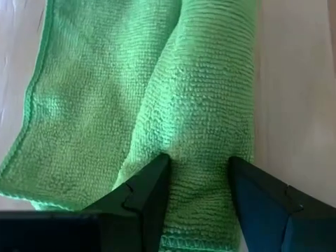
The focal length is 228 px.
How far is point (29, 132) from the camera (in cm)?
11.9
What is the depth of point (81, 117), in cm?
12.2
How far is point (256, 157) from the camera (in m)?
0.107
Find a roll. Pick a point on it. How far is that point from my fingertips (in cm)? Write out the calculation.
Where the fingertips would meet: at (203, 167), depth ≈ 11.0 cm
Roll: at (201, 83), depth ≈ 10.3 cm
Forward = object depth - fingertip depth = 10.3 - 11.0 = -0.7 cm
Right of the fingertips ≈ -0.2 cm
Down from the fingertips ≈ -3.9 cm
Straight-line distance = sqrt(forward^2 + right^2 + down^2) = sqrt((-0.7)^2 + (-0.2)^2 + (-3.9)^2) = 4.0 cm
